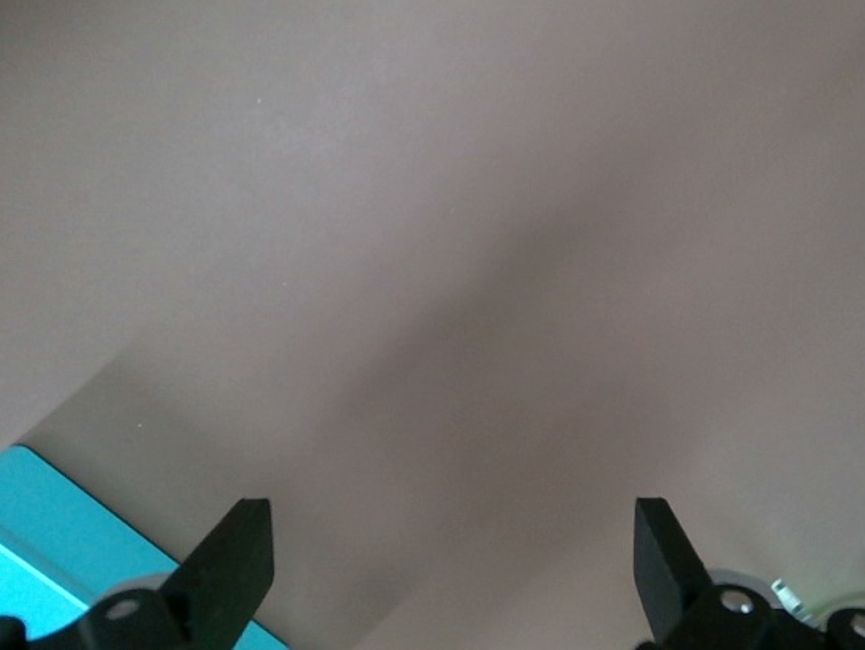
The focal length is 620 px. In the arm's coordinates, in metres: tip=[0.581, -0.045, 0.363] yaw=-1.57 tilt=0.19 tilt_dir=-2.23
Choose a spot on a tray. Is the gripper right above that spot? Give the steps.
Tray: at (45, 522)
Spot straight below the gripper: (416, 263)
Gap right in the picture ≈ -0.281 m
Gap up in the picture ≈ -0.164 m
Picture right, in the arm's axes = (cos(yaw), sin(yaw)) = (cos(-1.57), sin(-1.57)) = (0.001, -1.000)
Picture up, in the arm's axes = (-sin(yaw), cos(yaw)) = (1.000, 0.001)
Move = gap right * picture right + gap up * picture up = -0.281 * (0.001, -1.000) + (-0.164) * (1.000, 0.001) = (-0.164, 0.281) m
Goal = tip + move = (0.581, -0.045) + (-0.164, 0.281) = (0.417, 0.236) m
Length of the move = sqrt((-0.164)^2 + 0.281^2) = 0.325 m
Lined up (within 0.02 m)? 0.325 >= 0.02, so no
